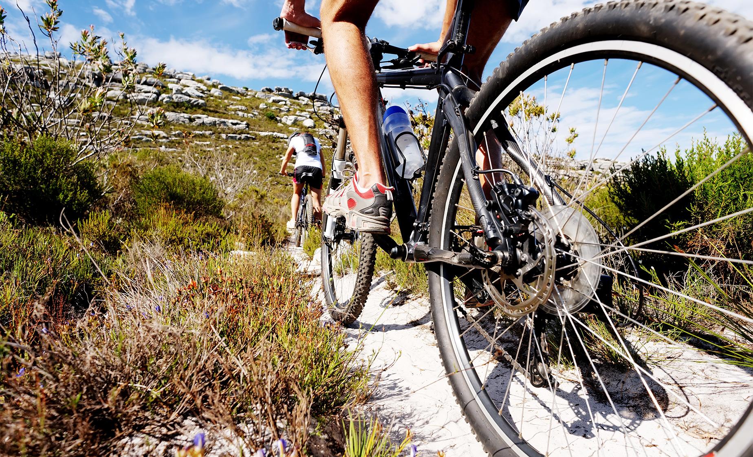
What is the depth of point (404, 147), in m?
1.742
